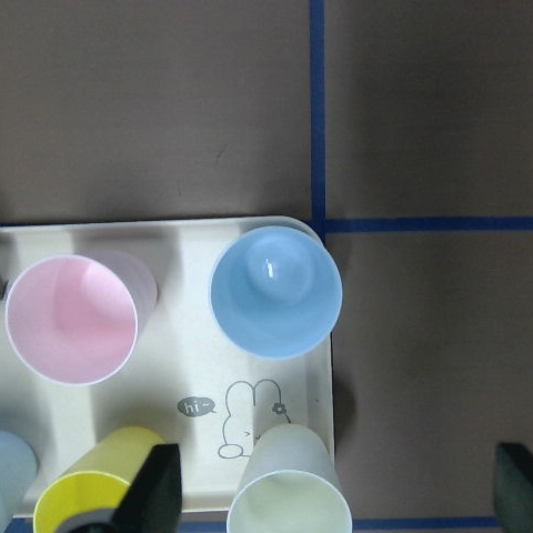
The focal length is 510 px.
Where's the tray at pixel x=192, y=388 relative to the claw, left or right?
Left for the tray at pixel x=192, y=388.
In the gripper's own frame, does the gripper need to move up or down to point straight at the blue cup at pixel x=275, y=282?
It's up in the gripper's frame.
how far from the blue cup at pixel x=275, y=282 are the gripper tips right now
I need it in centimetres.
Something like 22.3 centimetres.
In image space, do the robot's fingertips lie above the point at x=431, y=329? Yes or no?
No.
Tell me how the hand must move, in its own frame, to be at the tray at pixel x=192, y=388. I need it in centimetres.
It's 9.7 centimetres to the left, 5.9 centimetres down and 22.4 centimetres forward in the gripper's frame.
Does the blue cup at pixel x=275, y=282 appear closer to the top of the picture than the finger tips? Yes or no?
Yes.
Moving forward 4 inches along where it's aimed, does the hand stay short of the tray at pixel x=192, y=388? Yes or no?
Yes.
